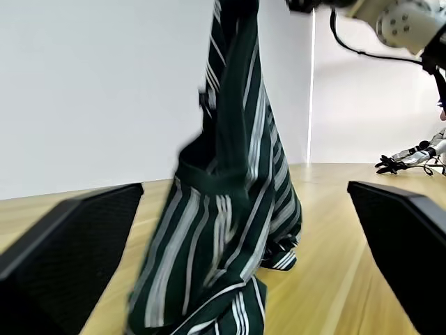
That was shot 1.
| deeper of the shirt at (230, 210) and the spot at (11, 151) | the spot at (11, 151) |
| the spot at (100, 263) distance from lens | 67 millimetres |
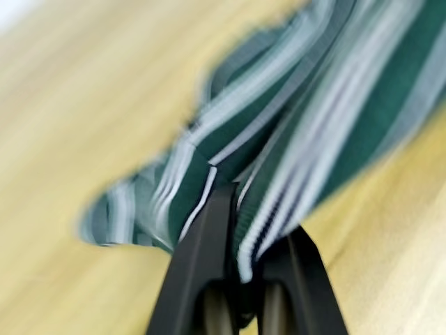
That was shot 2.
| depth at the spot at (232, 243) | 62 millimetres |
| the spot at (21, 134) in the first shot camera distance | 464 millimetres |
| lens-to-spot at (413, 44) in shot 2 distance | 132 millimetres |
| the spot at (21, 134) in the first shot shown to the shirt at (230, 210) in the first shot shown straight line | 585 millimetres |
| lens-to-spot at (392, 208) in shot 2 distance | 141 millimetres |
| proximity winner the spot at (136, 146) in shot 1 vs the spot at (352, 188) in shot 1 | the spot at (352, 188) in shot 1 |
